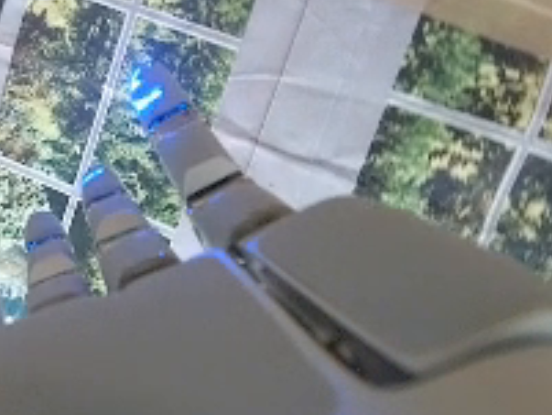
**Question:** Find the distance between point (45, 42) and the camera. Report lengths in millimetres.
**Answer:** Estimated at 616 mm.

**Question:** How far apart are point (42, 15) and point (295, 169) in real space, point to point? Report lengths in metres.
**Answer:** Just about 0.301 m.

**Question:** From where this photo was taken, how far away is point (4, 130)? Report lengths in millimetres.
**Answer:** Point (4, 130) sits about 627 mm away.

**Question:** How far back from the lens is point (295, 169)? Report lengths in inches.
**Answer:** Its depth is about 26.6 in.

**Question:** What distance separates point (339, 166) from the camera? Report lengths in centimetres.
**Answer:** Depth: 68.1 cm.

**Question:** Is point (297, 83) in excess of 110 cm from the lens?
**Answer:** No

